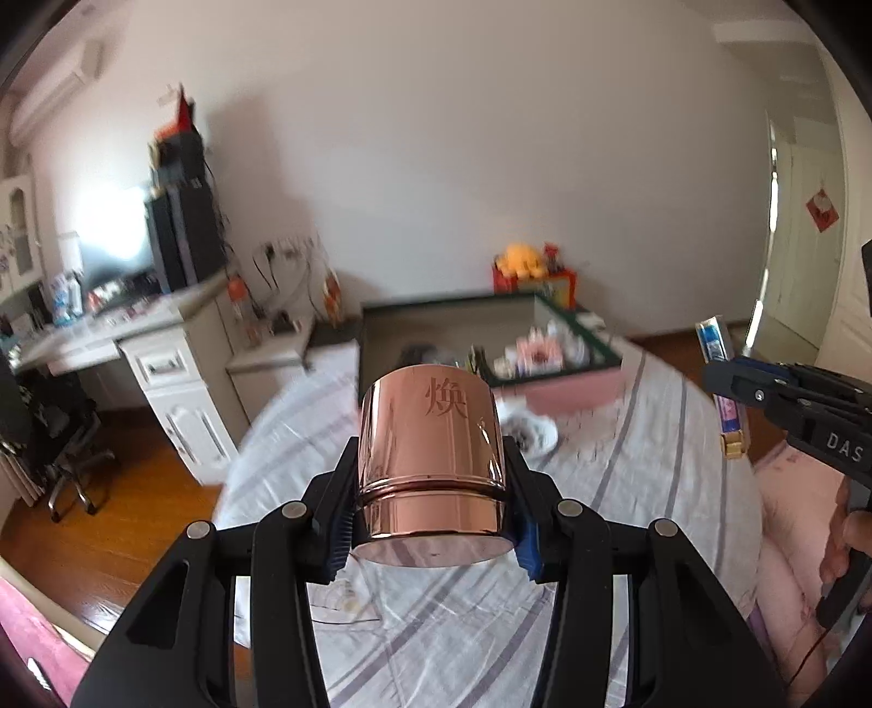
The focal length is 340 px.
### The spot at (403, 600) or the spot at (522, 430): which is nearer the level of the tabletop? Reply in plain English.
It's the spot at (403, 600).

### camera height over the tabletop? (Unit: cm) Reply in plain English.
The camera is at 22.4 cm.

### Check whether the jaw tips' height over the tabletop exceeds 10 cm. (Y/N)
Y

